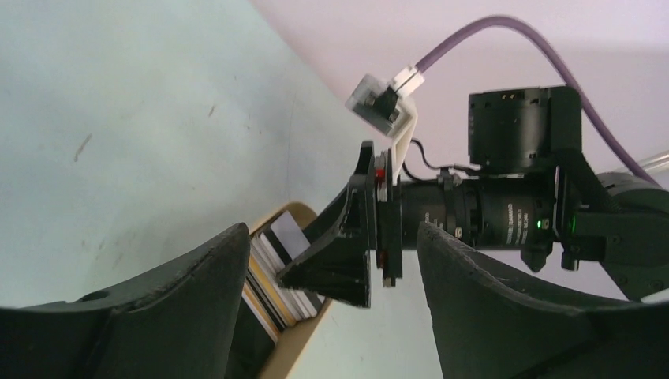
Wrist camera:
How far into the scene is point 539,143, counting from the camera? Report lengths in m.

0.224

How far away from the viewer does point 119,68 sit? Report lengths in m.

0.280

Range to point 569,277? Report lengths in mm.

800

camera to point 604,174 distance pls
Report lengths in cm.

25.7

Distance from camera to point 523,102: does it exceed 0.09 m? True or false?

True.

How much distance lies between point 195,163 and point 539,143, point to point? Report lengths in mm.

276

